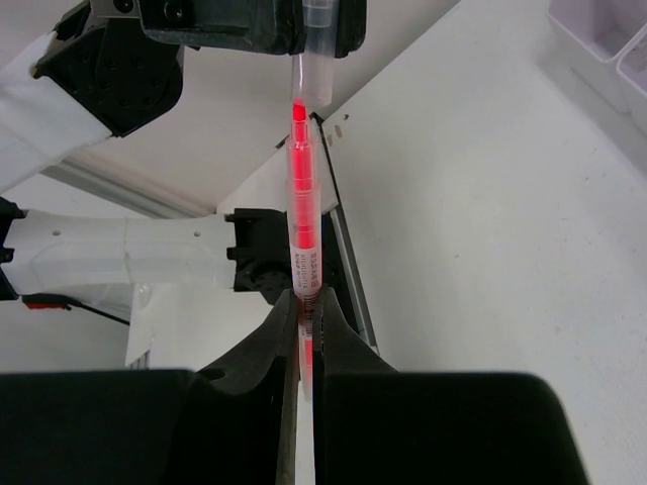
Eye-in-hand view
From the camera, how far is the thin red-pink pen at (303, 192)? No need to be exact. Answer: 11 cm.
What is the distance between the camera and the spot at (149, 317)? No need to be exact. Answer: 84 cm.
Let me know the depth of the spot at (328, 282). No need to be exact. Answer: 48 cm.
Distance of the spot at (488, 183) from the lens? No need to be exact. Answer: 40 cm.
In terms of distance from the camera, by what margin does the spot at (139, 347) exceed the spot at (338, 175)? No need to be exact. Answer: 26 cm.
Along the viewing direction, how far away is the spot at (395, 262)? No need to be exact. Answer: 44 cm.
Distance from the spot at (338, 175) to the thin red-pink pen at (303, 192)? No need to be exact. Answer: 46 cm.
